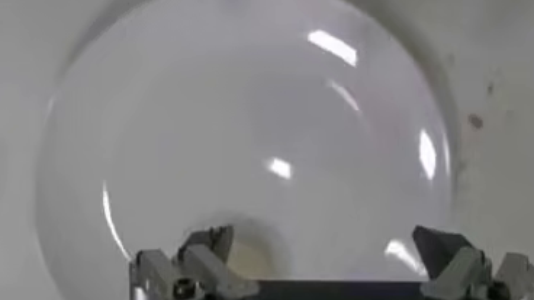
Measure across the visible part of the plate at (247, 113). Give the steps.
Real size ≈ 32.6 cm
Edges: (37, 201), (436, 88)
Size in the image = √((436 − 37)² + (201 − 88)²) = 415 px
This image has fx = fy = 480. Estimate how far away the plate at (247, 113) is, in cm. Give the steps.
Depth = focal length × real size ÷ size in the image = 480 × 32.6 ÷ 415 = 37.7 cm
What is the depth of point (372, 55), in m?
0.373
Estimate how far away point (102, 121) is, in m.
0.353
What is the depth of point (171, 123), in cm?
36.6
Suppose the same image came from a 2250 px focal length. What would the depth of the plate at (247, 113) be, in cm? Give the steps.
Depth = focal length × real size ÷ size in the image = 2250 × 32.6 ÷ 415 = 176.7 cm
